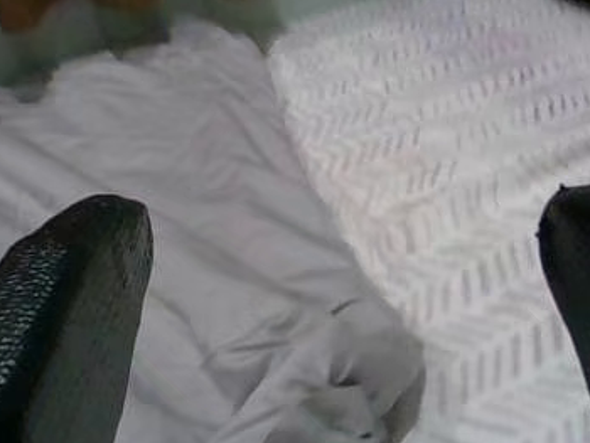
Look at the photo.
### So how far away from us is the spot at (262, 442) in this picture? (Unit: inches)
Depth: 13.5 in.

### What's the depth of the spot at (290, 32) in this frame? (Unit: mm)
I'd estimate 929 mm.

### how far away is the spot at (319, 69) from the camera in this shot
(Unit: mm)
Approximately 837 mm.

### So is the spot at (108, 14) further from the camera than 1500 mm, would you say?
No.

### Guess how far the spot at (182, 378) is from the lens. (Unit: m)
Its depth is about 0.460 m.

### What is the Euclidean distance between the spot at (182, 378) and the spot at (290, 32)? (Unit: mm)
The distance is about 599 mm.

